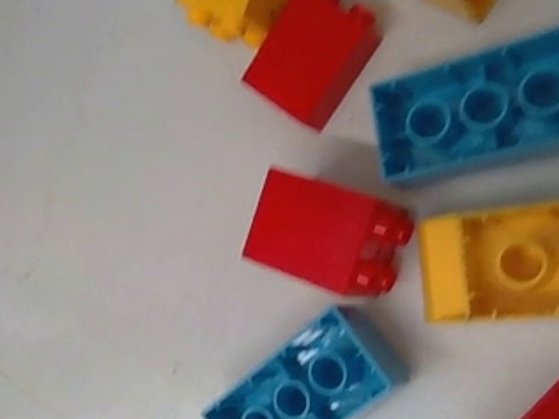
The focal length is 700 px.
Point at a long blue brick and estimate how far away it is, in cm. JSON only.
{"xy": [528, 98], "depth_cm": 19.4}
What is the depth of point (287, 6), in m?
0.242
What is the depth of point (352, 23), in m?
0.228
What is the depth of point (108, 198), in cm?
30.5
